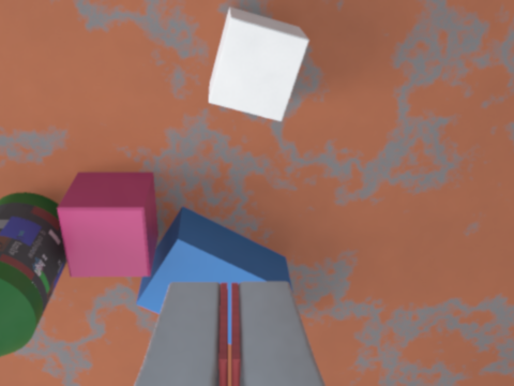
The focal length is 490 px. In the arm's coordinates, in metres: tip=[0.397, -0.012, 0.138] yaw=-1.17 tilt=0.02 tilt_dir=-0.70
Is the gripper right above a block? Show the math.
Block: at (256, 65)
Going straight down, the gripper lands at: (223, 71)
Gap right in the picture ≈ 0.018 m
Gap up in the picture ≈ 0.003 m
Picture right, in the arm's axes = (cos(yaw), sin(yaw)) = (cos(-1.17), sin(-1.17)) = (0.390, -0.921)
Picture up, in the arm's axes = (-sin(yaw), cos(yaw)) = (0.921, 0.390)
Move = gap right * picture right + gap up * picture up = 0.018 * (0.390, -0.921) + 0.003 * (0.921, 0.390) = (0.010, -0.015) m
Goal = tip + move = (0.397, -0.012) + (0.010, -0.015) = (0.407, -0.027) m
Distance to move = sqrt(0.010^2 + (-0.015)^2) = 0.018 m
Lined up (within 0.02 m)? 0.018 < 0.02, so yes
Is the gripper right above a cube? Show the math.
Cube: at (109, 224)
Going straight down, the gripper lands at: (223, 71)
Gap right in the picture ≈ -0.069 m
Gap up in the picture ≈ -0.088 m
Picture right, in the arm's axes = (cos(yaw), sin(yaw)) = (cos(-1.17), sin(-1.17)) = (0.390, -0.921)
Picture up, in the arm's axes = (-sin(yaw), cos(yaw)) = (0.921, 0.390)
Move = gap right * picture right + gap up * picture up = -0.069 * (0.390, -0.921) + (-0.088) * (0.921, 0.390) = (-0.108, 0.029) m
Goal = tip + move = (0.397, -0.012) + (-0.108, 0.029) = (0.289, 0.017) m
Distance to move = sqrt((-0.108)^2 + 0.029^2) = 0.112 m
Lined up (within 0.02 m)? 0.112 >= 0.02, so no
